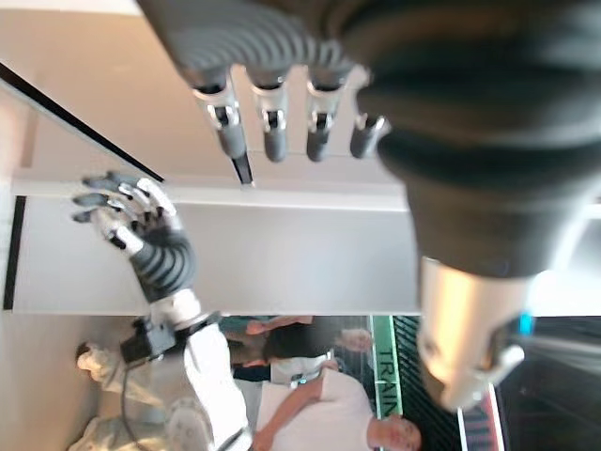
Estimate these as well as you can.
**If you measured from the camera, how much farther would point (x=359, y=416) be than point (x=300, y=63)? (Unit: m)**
1.033 m

**If you measured from the camera, how much farther would point (x=399, y=434) be than point (x=317, y=142)? (Unit: m)**
0.870 m

**If you measured from the camera, how much farther would point (x=367, y=151) be than point (x=434, y=143)? (Unit: m)**
0.100 m

